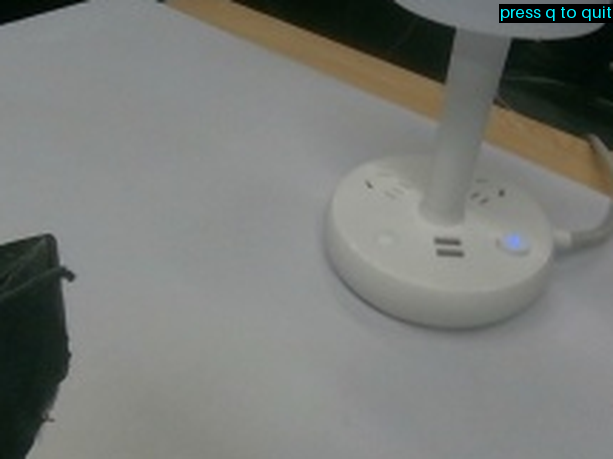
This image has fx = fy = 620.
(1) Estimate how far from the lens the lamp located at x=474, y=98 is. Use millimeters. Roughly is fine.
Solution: 272
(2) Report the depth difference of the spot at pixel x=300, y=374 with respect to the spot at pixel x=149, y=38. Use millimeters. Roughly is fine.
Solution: -266
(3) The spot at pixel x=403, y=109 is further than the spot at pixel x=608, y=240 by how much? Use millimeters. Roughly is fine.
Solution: 107
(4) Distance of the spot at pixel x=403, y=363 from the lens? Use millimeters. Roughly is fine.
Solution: 283
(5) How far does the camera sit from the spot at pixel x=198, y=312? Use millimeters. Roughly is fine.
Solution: 299
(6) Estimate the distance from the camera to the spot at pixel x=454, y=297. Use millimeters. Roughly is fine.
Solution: 284
